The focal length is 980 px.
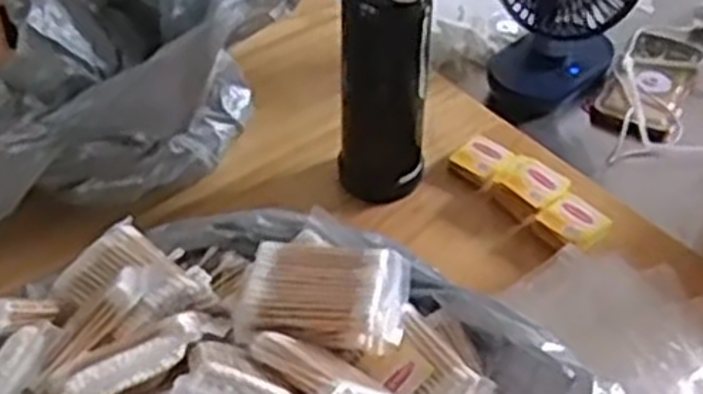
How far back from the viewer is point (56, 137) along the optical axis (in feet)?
2.206

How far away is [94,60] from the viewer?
0.707m

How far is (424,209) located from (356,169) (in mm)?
63

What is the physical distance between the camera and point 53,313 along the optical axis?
0.584 m

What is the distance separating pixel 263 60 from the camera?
958 millimetres

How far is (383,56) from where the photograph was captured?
2.438ft

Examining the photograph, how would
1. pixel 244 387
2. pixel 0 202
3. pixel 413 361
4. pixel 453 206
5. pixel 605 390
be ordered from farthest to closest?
1. pixel 453 206
2. pixel 0 202
3. pixel 605 390
4. pixel 413 361
5. pixel 244 387

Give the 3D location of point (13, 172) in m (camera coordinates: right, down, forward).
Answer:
(-0.223, -0.015, 0.683)

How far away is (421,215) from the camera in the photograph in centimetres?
78.2

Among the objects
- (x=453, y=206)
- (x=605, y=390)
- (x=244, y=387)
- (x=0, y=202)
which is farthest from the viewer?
(x=453, y=206)

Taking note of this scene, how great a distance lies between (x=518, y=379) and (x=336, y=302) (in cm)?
11.0

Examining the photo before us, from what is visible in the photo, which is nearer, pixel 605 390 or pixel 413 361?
pixel 413 361

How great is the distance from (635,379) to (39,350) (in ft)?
1.185

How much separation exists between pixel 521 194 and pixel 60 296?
1.176 feet

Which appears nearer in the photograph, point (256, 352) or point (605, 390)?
point (256, 352)

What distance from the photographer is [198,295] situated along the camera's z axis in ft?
1.911

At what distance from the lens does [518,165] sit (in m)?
0.789

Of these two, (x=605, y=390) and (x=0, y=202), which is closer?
(x=605, y=390)

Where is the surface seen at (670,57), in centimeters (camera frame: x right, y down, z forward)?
(34.0, -14.9, 102.5)

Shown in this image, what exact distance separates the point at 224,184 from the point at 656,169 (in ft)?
1.282

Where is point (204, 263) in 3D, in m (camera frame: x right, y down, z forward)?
(-0.091, 0.042, 0.626)

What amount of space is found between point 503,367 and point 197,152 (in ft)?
1.141

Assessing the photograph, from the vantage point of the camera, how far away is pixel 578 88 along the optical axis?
3.242ft
